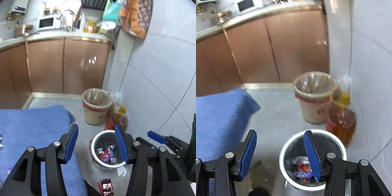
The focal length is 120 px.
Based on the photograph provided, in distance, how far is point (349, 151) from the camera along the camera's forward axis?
1.822 feet

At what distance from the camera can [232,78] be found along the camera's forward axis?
106.0 cm

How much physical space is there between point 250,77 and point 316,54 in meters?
0.714

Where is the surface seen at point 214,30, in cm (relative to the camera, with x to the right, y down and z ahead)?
(-66.8, -61.2, 72.7)

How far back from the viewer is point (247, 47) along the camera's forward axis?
0.938 m

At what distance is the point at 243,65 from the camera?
107.7cm

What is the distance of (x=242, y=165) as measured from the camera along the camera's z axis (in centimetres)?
6.1

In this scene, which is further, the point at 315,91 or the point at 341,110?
the point at 315,91

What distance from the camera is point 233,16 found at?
1165 mm

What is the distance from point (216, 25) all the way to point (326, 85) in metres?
1.065

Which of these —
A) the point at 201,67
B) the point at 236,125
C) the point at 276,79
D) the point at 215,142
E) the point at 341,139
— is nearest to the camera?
the point at 215,142

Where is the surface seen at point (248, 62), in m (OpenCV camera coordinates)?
(-0.436, -0.350, 1.043)

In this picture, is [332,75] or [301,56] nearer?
[332,75]

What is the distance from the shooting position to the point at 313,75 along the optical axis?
2.639 ft

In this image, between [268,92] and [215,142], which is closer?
[215,142]

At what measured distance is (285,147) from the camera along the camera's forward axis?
0.417 m

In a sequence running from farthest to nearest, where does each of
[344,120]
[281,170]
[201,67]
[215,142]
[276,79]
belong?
[276,79], [201,67], [344,120], [281,170], [215,142]

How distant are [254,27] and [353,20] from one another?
745mm

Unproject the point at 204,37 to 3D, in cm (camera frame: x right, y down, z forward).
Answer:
(-70.5, -51.5, 64.0)

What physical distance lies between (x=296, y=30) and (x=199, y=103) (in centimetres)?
79.3

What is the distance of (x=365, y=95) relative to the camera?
0.432m

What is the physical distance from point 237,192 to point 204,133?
0.484 meters

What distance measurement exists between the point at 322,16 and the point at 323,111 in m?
0.656
